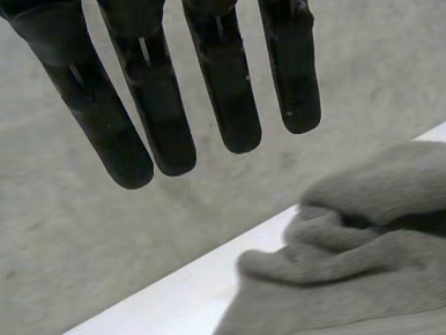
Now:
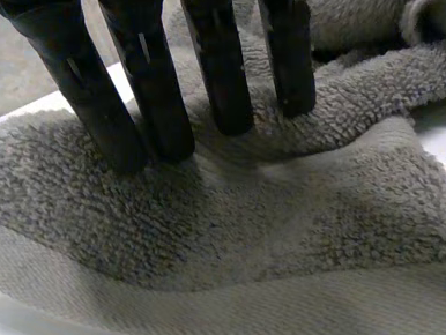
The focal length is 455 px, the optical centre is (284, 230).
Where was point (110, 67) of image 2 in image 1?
[188, 267]
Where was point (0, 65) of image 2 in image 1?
[87, 274]
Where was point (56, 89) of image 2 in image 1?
[135, 291]
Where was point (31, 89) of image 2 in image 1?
[113, 293]
